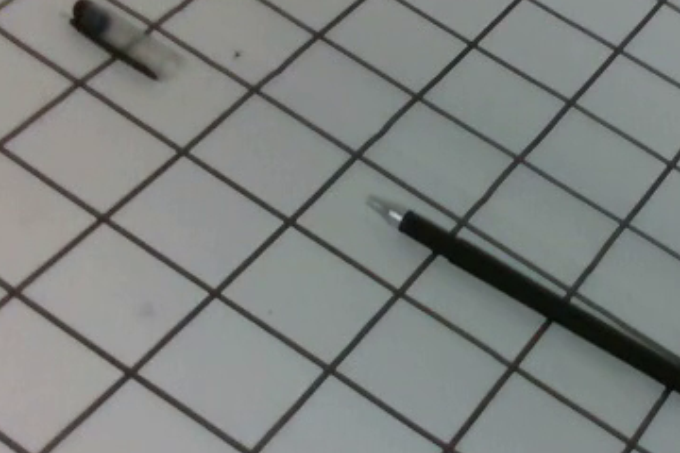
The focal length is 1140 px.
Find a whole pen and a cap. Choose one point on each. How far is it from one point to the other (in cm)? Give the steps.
Whole pen: pixel (541, 297), depth ≈ 42.2 cm
Cap: pixel (118, 34), depth ≈ 45.2 cm
Offset across the image ≈ 19.5 cm
Depth offset = 45.2 − 42.2 = 3.0 cm
Straight-line distance = √(offset across the image² + depth offset²) = √(19.5² + 3.0²) = 19.7 cm
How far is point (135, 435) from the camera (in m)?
0.37
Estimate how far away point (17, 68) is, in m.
0.44
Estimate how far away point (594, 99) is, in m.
0.48
